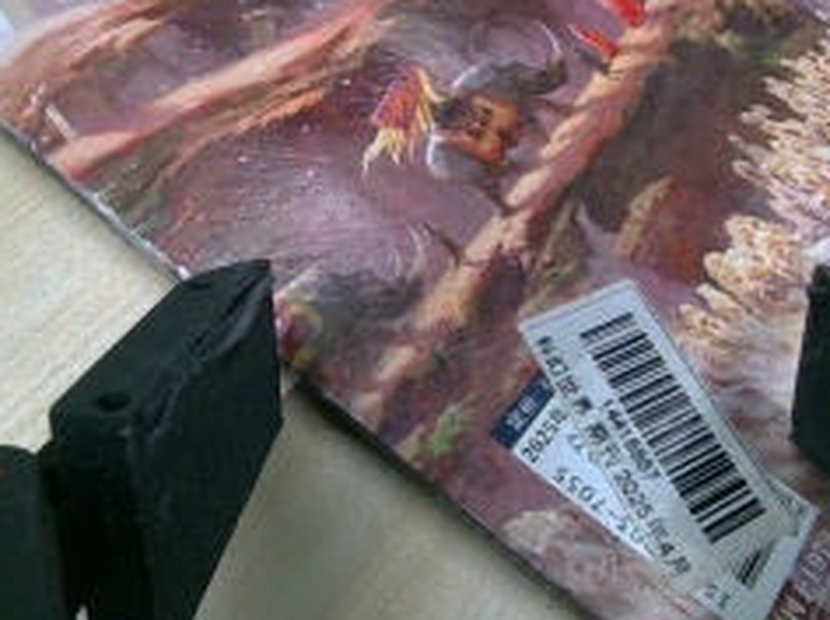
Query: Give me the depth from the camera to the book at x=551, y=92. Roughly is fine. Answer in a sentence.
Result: It's roughly 0.13m from the lens.
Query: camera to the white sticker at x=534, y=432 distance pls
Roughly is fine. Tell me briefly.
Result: 0.10m from the camera.
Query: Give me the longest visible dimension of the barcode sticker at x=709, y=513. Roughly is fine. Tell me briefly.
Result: About 0.04m.
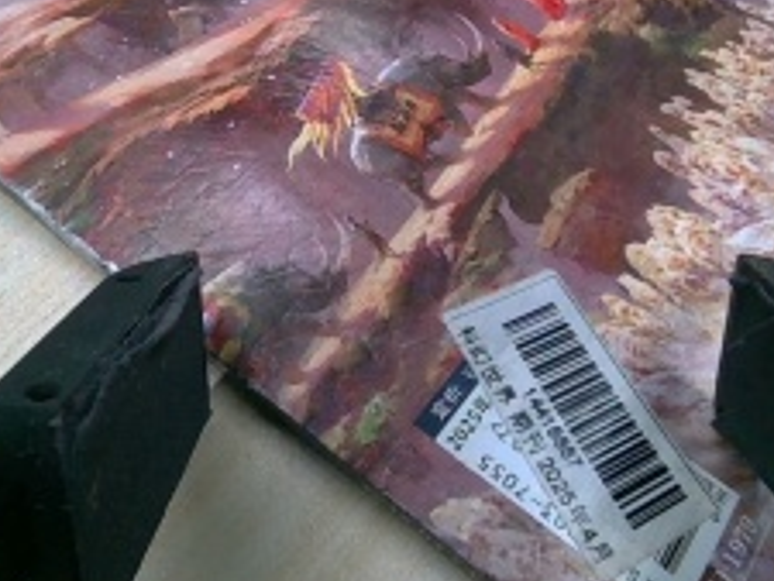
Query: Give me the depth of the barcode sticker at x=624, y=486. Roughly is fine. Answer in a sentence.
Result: It's roughly 0.10m from the lens.
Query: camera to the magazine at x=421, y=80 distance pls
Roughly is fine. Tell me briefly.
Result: 0.13m from the camera.
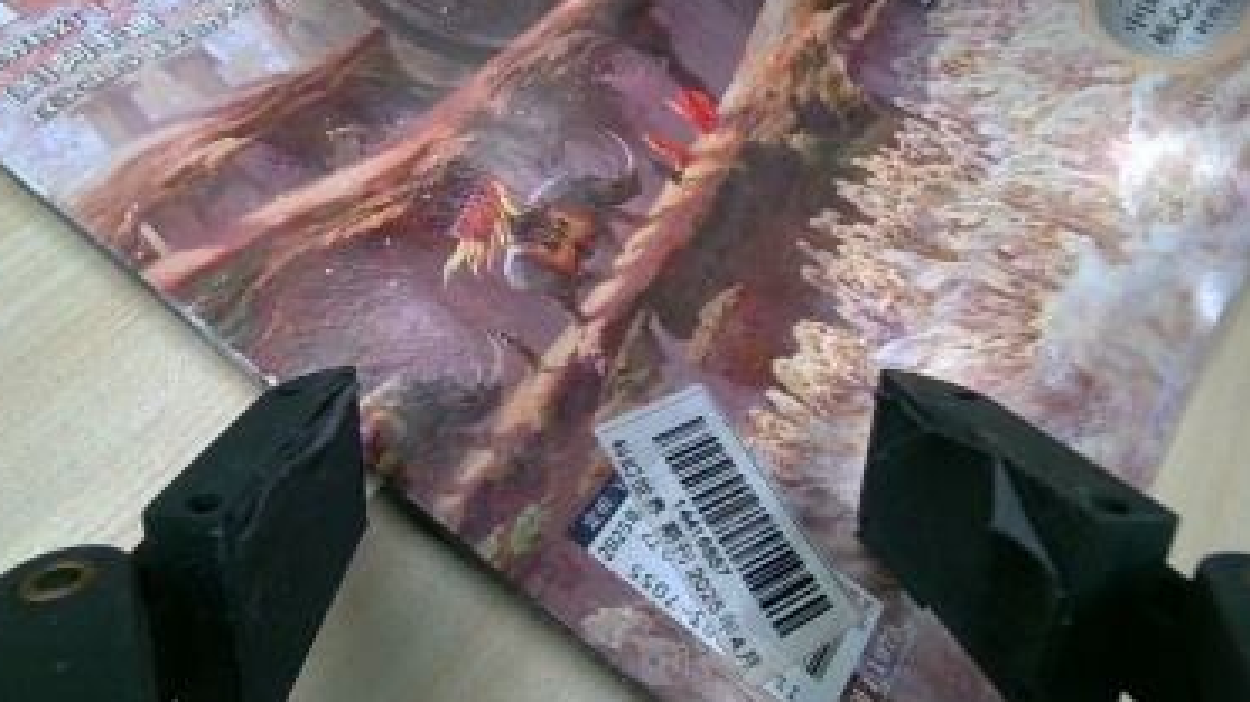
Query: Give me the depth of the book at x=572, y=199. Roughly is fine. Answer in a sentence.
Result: It's roughly 0.13m from the lens.
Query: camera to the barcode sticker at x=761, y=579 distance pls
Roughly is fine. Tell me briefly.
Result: 0.10m from the camera.
